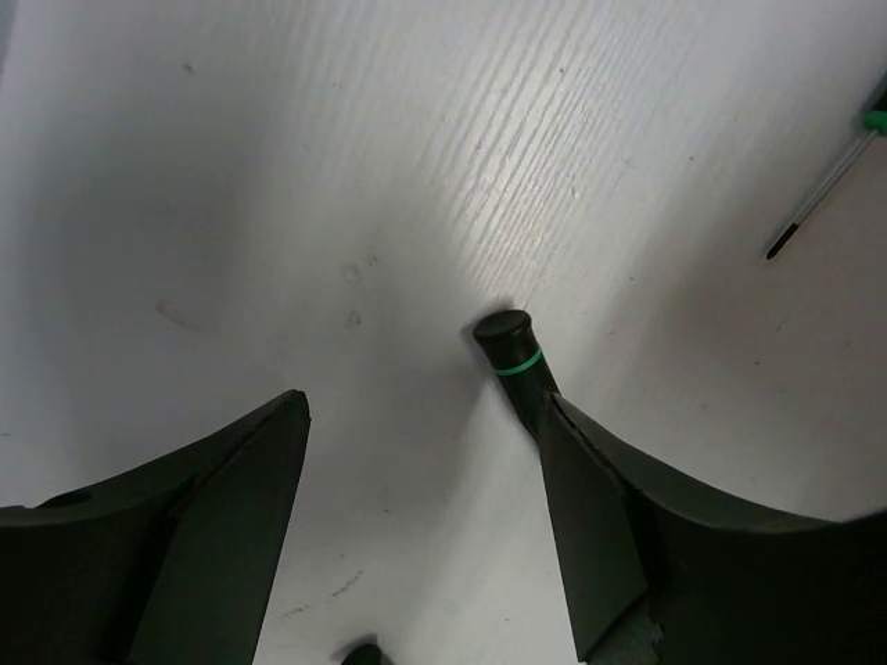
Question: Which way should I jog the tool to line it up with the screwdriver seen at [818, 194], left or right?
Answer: right

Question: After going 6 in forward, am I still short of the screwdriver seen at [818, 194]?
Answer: no

